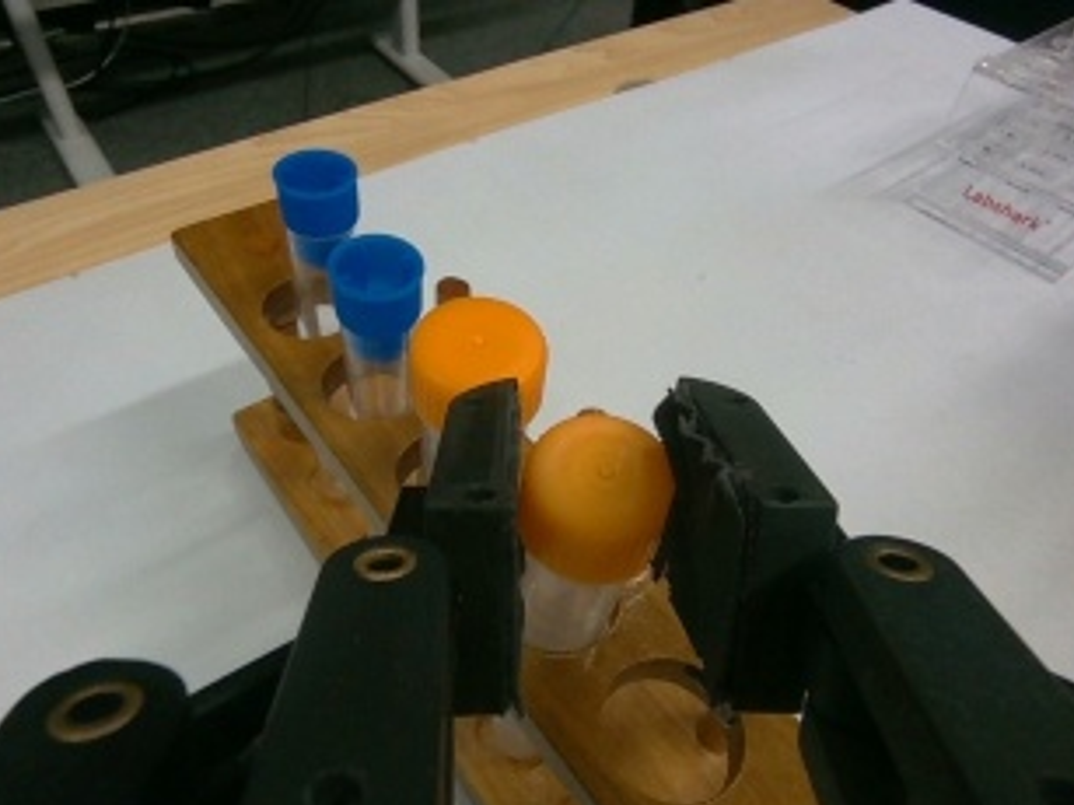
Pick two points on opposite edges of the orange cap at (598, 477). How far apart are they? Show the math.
Actual size ~ 1.9 cm
Endpoints: (571, 575), (616, 417)
Size in the image = sqrt((616 - 571)**2 + (575 - 417)**2) = 164 px
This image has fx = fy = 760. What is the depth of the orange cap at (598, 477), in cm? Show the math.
Depth = focal length * actual size / size in the image = 760 * 1.9 / 164 = 8.8 cm
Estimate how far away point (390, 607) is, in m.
0.064
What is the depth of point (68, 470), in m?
0.246
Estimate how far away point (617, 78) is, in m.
0.499
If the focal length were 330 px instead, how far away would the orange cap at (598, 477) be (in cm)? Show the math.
Depth = focal length * actual size / size in the image = 330 * 1.9 / 164 = 3.8 cm
